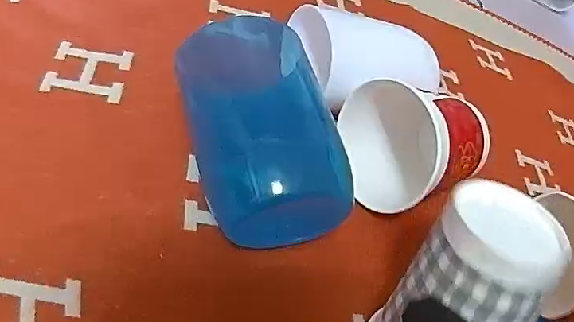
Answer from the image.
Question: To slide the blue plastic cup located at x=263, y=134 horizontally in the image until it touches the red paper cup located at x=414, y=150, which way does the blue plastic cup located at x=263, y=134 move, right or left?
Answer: right

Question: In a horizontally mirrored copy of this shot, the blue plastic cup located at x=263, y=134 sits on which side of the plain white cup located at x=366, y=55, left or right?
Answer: right

